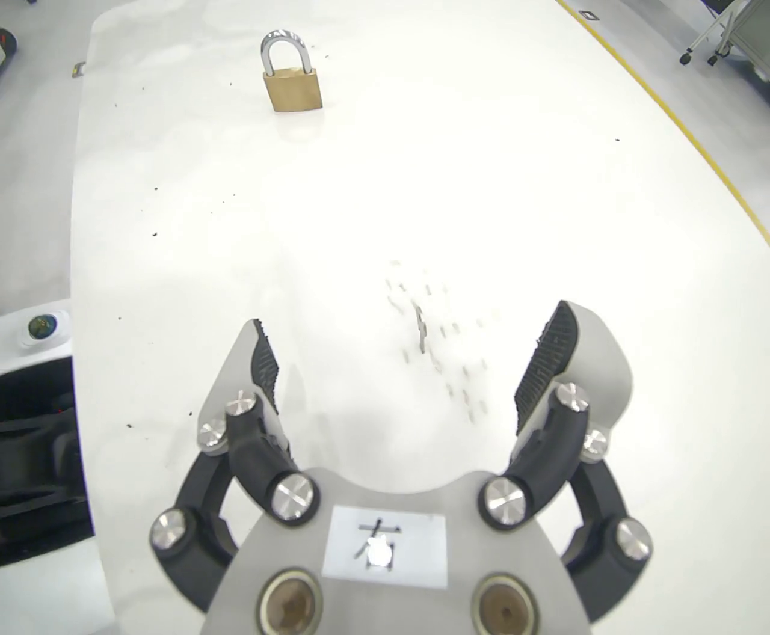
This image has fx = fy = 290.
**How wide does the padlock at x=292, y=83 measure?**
Around 4 cm

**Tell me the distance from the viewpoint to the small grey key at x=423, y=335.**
Around 19 cm

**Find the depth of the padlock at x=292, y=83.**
Around 24 cm

